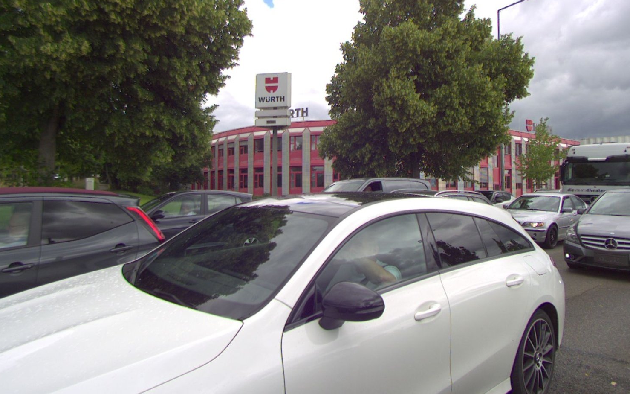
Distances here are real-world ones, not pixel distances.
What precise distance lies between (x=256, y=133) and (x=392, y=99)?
2788 centimetres

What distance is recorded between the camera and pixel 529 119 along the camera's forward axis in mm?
48217

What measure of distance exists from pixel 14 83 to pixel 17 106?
136cm

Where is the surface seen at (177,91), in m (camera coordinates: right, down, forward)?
(-3.47, -2.56, 10.49)

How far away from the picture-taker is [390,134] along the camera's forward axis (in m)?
16.9

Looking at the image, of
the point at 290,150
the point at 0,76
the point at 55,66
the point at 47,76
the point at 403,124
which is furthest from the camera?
the point at 290,150

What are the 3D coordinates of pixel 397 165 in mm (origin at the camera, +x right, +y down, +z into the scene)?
(3618, -1341, 18743)

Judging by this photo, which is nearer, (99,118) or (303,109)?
(99,118)

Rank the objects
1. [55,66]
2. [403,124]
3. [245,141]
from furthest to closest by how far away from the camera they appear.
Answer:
[245,141], [403,124], [55,66]

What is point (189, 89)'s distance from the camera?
10.9 metres

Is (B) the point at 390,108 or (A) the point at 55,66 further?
(B) the point at 390,108

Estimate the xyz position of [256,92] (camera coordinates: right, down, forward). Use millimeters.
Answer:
(-3704, -6345, 26383)

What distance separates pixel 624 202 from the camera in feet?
29.6

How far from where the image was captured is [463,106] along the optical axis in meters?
17.2

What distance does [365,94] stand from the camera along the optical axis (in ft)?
63.4

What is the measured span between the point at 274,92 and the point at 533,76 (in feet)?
46.9

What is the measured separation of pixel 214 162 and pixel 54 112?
1454 inches

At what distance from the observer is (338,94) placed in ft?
72.7

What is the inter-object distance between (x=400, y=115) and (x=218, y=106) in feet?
22.0

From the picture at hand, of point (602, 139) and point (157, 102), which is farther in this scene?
point (602, 139)

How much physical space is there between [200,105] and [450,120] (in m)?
9.31

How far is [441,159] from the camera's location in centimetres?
1956

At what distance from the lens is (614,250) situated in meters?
7.15
